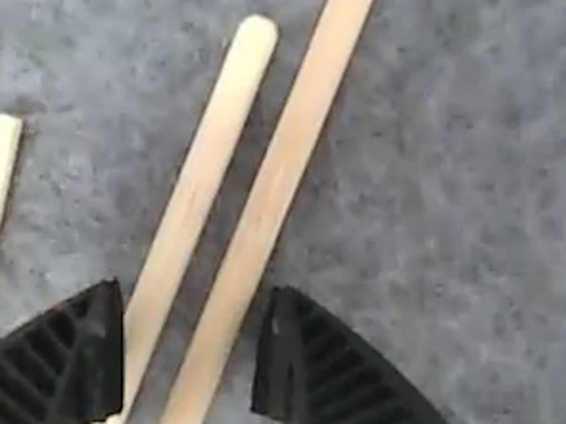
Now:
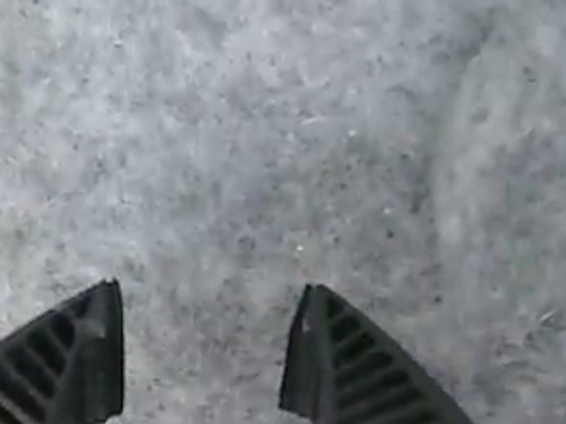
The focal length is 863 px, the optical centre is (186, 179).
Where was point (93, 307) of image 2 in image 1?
on the gripper
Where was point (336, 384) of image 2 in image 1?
on the gripper
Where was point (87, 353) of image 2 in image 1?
on the gripper
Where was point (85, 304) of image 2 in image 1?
on the gripper
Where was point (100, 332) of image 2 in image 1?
on the gripper
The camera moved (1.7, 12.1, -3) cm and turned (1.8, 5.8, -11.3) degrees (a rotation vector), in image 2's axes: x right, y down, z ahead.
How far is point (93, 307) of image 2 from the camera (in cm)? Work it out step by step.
In image 1: it moves with the camera, so can't triangulate
Depth ≈ 12.1 cm
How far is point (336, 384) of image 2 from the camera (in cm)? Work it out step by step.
In image 1: it moves with the camera, so can't triangulate
Depth ≈ 10.7 cm
